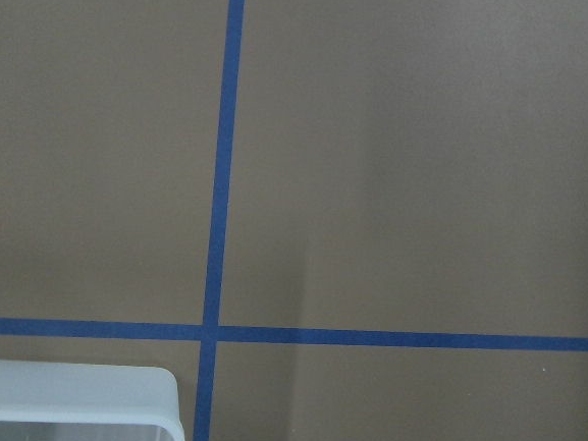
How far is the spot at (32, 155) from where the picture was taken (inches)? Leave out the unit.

11.0

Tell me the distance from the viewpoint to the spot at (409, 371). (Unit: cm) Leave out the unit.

32.0

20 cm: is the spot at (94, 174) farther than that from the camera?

Yep

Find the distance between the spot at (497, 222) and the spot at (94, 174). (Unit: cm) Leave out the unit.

27.1

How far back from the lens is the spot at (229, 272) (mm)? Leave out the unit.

299

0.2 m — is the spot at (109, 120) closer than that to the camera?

Nope

